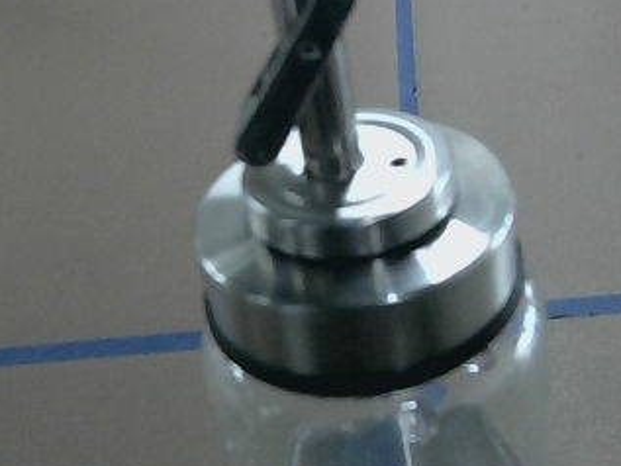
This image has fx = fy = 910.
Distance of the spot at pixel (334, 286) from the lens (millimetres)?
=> 126
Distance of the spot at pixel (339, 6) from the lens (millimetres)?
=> 117
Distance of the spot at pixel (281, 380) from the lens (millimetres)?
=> 134
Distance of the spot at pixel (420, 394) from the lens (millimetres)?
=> 133
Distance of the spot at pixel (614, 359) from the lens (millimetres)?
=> 321
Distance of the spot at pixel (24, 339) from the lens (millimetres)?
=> 377
